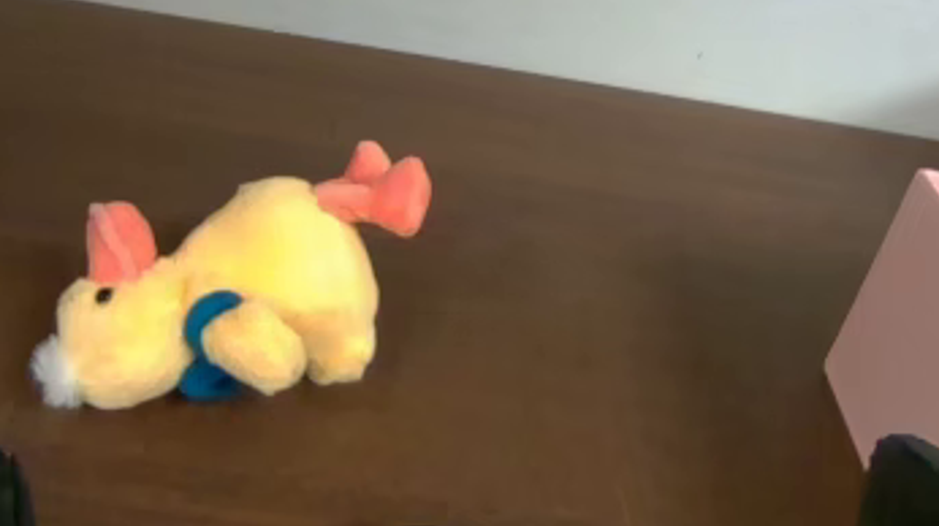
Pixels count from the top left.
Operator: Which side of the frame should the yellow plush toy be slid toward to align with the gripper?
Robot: Right
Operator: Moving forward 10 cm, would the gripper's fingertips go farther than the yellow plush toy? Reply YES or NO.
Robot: NO
